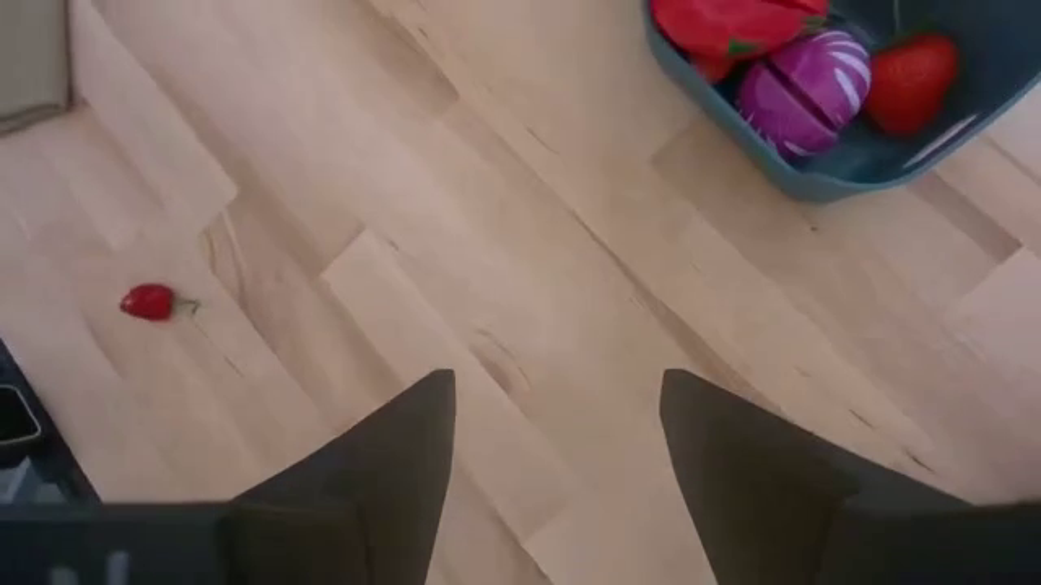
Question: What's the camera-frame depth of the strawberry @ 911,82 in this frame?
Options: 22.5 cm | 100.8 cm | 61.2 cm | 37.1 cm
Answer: 22.5 cm

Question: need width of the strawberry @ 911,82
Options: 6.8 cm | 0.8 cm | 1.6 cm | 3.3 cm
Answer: 3.3 cm

